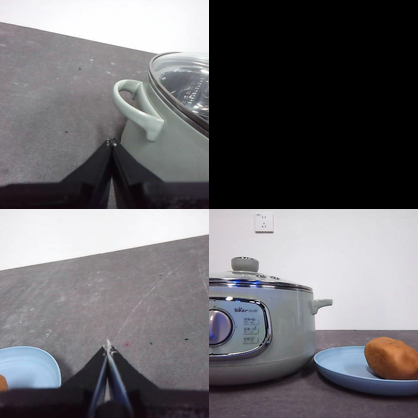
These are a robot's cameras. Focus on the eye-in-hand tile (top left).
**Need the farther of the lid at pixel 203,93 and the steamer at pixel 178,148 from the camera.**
the lid

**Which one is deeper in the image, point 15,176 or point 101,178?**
I'd go with point 15,176.

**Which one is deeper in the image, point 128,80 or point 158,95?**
Point 128,80 is the farther one.

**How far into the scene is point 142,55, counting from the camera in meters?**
Somewhere near 0.716 meters.

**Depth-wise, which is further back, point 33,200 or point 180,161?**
Point 180,161 is the more distant one.

